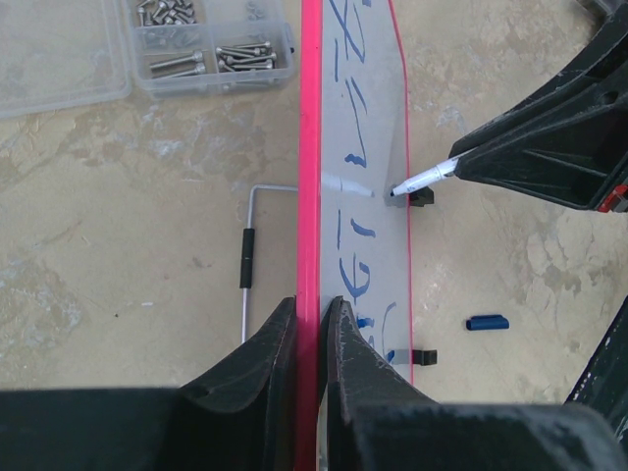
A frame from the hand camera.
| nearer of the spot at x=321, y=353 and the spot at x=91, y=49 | the spot at x=321, y=353 |
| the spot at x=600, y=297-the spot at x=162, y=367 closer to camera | the spot at x=162, y=367 |
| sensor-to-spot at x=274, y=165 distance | 39.7 cm |
